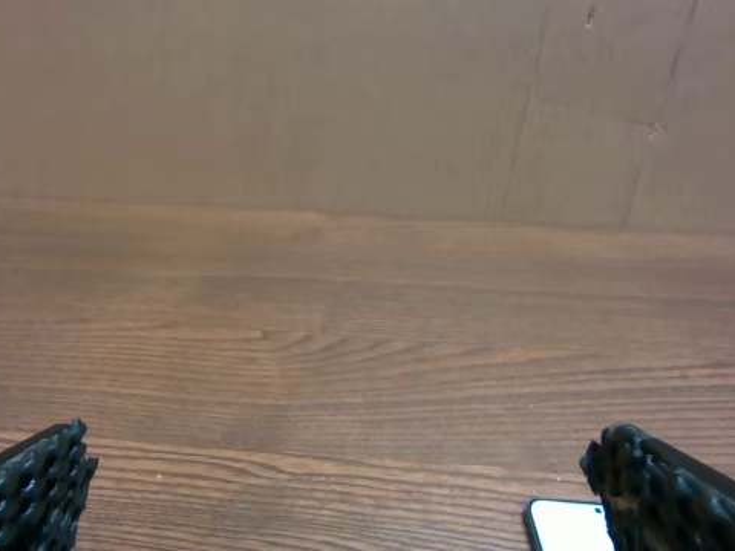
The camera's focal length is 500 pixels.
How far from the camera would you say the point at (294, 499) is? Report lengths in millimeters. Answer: 272
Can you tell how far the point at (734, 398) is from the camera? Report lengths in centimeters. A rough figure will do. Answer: 37
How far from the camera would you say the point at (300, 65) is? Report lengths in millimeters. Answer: 544
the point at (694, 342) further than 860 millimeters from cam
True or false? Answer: false
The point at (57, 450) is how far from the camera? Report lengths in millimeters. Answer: 90
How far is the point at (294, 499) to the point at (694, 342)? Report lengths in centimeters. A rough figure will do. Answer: 35
